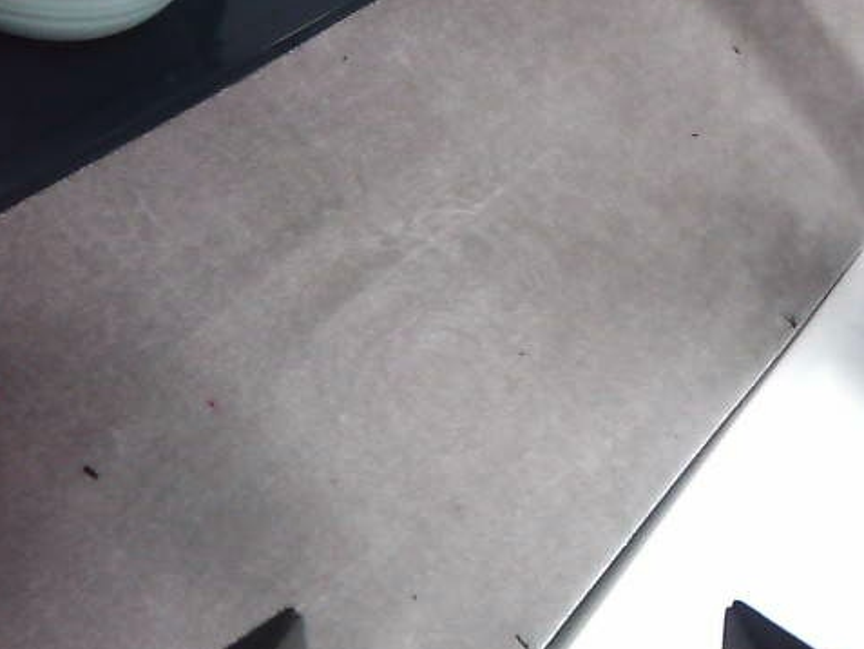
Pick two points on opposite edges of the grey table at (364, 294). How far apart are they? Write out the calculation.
Actual span ≈ 23.8 cm
Edges: (155, 128), (643, 517)
Span in pixels = √((643 − 155)² + (517 − 128)²) = 624 px
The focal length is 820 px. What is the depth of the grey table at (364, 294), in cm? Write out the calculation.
Distance from the camera = focal length × actual span / span in pixels = 820 × 23.8 / 624 = 31.3 cm
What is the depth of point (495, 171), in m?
0.361
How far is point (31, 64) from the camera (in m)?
0.289
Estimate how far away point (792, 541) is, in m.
0.374
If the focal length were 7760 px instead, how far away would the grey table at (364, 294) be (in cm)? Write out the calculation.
Distance from the camera = focal length × actual span / span in pixels = 7760 × 23.8 / 624 = 296.0 cm
